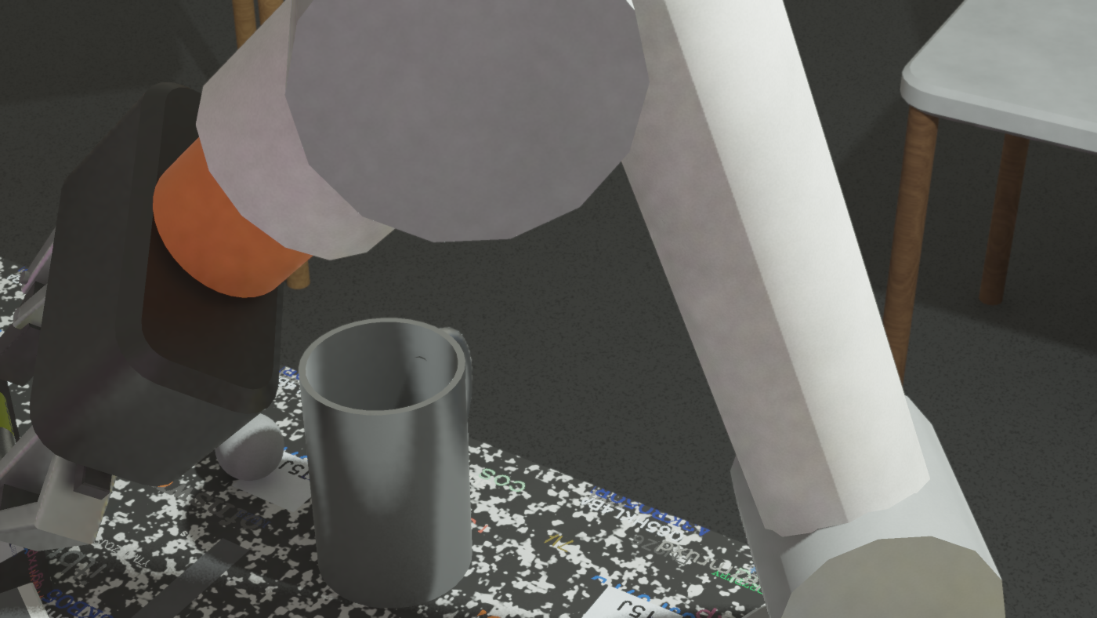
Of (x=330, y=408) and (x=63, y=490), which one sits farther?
(x=330, y=408)

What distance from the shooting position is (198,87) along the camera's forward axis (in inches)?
101.90

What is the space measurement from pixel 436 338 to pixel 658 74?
0.28 meters

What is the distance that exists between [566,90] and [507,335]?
1667 mm

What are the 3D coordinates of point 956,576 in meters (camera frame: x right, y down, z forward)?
(0.138, 0.090, 0.591)

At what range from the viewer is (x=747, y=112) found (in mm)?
500

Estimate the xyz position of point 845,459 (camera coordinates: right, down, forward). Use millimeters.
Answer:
(97, 49, 575)

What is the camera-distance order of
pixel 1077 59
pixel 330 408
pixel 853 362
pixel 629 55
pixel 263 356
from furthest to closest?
pixel 1077 59, pixel 330 408, pixel 853 362, pixel 263 356, pixel 629 55

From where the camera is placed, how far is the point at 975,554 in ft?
1.92

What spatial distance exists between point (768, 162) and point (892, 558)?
153 millimetres

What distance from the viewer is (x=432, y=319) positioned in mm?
2080

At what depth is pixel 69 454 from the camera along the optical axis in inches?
19.03

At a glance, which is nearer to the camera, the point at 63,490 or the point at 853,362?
the point at 63,490

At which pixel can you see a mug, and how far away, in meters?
(389, 459), 0.714 meters

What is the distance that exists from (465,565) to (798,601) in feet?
0.73

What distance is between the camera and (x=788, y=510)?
1.949ft

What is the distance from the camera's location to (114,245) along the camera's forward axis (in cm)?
47.7

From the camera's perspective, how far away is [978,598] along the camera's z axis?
0.60m
